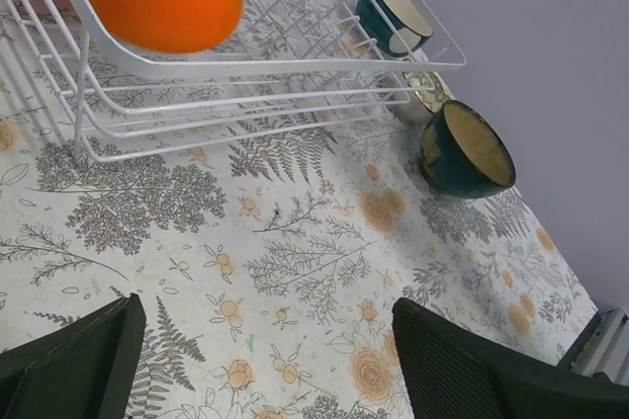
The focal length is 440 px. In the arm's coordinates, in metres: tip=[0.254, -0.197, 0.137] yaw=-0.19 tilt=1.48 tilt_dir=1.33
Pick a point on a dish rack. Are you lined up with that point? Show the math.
Dish rack: at (264, 96)
Spot straight below the gripper: (145, 391)
Gap right in the picture: about 0.065 m
Gap up in the picture: about 0.290 m
Picture right, in the arm's axes = (cos(yaw), sin(yaw)) = (cos(-0.19), sin(-0.19)) = (0.982, -0.189)
Picture up, in the arm's axes = (-sin(yaw), cos(yaw)) = (0.189, 0.982)
Move = gap right * picture right + gap up * picture up = 0.065 * (0.982, -0.189) + 0.290 * (0.189, 0.982) = (0.119, 0.272) m
Goal = tip + move = (0.254, -0.197) + (0.119, 0.272) = (0.373, 0.075) m
Distance to move = sqrt(0.119^2 + 0.272^2) = 0.297 m
Lined up (within 0.02 m)? 0.297 >= 0.02, so no
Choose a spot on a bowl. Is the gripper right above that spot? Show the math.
Bowl: at (463, 161)
Spot straight below the gripper: (145, 391)
Gap right in the picture: about 0.280 m
Gap up in the picture: about 0.269 m
Picture right, in the arm's axes = (cos(yaw), sin(yaw)) = (cos(-0.19), sin(-0.19)) = (0.982, -0.189)
Picture up, in the arm's axes = (-sin(yaw), cos(yaw)) = (0.189, 0.982)
Move = gap right * picture right + gap up * picture up = 0.280 * (0.982, -0.189) + 0.269 * (0.189, 0.982) = (0.326, 0.211) m
Goal = tip + move = (0.254, -0.197) + (0.326, 0.211) = (0.580, 0.014) m
Distance to move = sqrt(0.326^2 + 0.211^2) = 0.388 m
Lined up (within 0.02 m)? 0.388 >= 0.02, so no
